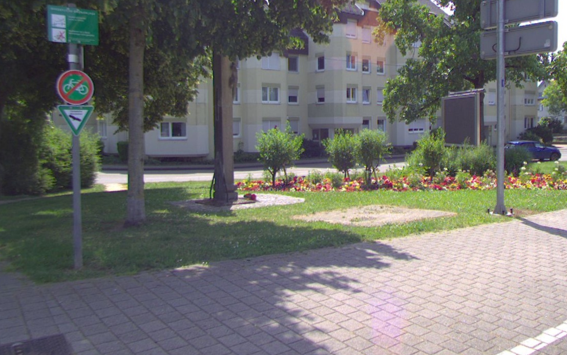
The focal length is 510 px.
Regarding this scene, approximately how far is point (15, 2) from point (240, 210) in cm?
471

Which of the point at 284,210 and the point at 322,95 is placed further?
the point at 322,95

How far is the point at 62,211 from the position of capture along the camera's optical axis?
9328 mm

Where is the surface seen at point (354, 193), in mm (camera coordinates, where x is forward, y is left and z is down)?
(11837, -1685, 363)

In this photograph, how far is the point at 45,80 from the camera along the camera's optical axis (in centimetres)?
1263

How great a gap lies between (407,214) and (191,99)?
10226 mm

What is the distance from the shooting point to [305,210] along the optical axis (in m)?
9.51

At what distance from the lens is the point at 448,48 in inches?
867

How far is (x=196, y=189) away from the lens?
14.2 meters

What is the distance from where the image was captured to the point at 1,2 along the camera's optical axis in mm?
6652

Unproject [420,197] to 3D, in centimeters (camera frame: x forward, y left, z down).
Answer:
(1059, -292, 42)

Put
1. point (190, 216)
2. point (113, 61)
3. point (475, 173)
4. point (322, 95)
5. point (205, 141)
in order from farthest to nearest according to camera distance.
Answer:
1. point (322, 95)
2. point (205, 141)
3. point (475, 173)
4. point (113, 61)
5. point (190, 216)

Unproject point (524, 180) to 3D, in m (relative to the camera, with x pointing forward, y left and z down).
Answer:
(13.94, -6.89, 0.11)

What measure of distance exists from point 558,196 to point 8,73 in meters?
12.3

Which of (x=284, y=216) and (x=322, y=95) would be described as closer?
(x=284, y=216)

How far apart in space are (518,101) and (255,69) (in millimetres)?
31479

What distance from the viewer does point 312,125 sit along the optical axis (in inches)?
1800

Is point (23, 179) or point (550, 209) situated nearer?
point (550, 209)

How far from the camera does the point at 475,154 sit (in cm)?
1649

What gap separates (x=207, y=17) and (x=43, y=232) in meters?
3.48

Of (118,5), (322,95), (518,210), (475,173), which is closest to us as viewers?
(118,5)

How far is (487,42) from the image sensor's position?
8.93m

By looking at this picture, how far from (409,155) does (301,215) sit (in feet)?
31.0
